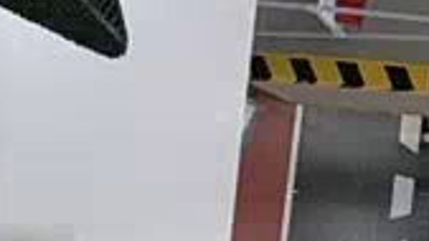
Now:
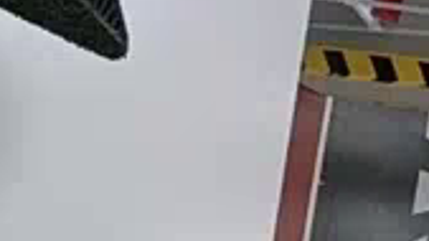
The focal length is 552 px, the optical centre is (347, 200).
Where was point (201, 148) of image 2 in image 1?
[145, 153]
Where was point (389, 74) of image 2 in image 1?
[356, 80]
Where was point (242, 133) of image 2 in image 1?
[189, 137]
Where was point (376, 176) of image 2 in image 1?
[352, 182]
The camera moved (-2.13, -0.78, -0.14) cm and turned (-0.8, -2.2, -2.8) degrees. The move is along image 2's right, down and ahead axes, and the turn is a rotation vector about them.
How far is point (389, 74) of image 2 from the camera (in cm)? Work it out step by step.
Match in image 1: (356, 80)
Lens distortion: small
Corrected for the turn = (356, 80) rotated by (0.8, 2.2, 2.8) degrees = (383, 73)
Disparity in x = 383 − 389 = -6 px, too small to triangulate
Depth by eye ≈ 206.7 cm
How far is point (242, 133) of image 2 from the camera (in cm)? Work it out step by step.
Match in image 1: (189, 137)
Lens distortion: small
Corrected for the turn = (189, 137) rotated by (0.8, 2.2, 2.8) degrees = (215, 123)
Disparity in x = 215 − 242 = -27 px
Pixels from centre = 215 − 347 = -132 px
Depth = (focal length × move right − pixels from centre × move ahead) ÷ disparity = (552 × (-2.13) − (-132) × (-0.14)) ÷ (-27) = (-1175.76 − 18.48) ÷ (-27) = -1194.24 ÷ (-27) = 44.2 cm
